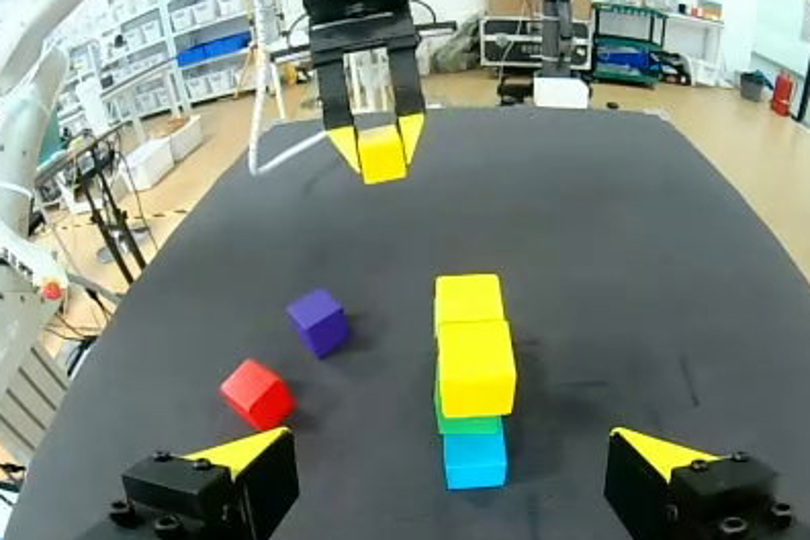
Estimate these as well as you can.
If the purple cube at (320, 320) were shoved straight away from the centred yellow cube at (479, 371), which way would it slide in the camera's view, left or right?
=> Left.
Suppose the red cube at (256, 391) is centered in the frame; which way should the camera turn to center the centred yellow cube at (479, 371) instead, left or right?
=> Right.
If an editor dragged the two together until they overlapped, respecting occlusion by depth, which of the centred yellow cube at (479, 371) or the purple cube at (320, 320) would stay fully visible?
=> The centred yellow cube.
If the two objects were slid sideways until they lined up along the camera's line of sight, which would block the other from view, the purple cube at (320, 320) or the centred yellow cube at (479, 371)?
=> The centred yellow cube.
Which side of the image is free of the red cube at (256, 391), right or left?
=> Right.
